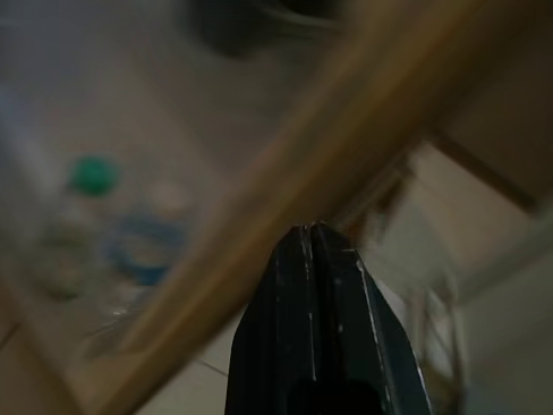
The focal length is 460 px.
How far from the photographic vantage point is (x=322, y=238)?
0.094 m

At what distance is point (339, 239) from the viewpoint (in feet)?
0.306

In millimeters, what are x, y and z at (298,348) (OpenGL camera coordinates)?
(3, -21, -71)

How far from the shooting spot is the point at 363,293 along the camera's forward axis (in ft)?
0.259

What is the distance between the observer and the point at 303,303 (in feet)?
0.256

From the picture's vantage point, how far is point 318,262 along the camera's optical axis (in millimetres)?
89

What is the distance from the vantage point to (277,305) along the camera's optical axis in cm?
7.8

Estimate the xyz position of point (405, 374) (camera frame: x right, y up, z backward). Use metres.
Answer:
(0.020, -0.026, -0.071)

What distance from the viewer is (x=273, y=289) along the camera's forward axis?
81 mm

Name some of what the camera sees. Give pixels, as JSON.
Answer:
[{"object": "green cap", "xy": [94, 176]}]

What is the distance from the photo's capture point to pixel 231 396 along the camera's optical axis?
0.239 ft
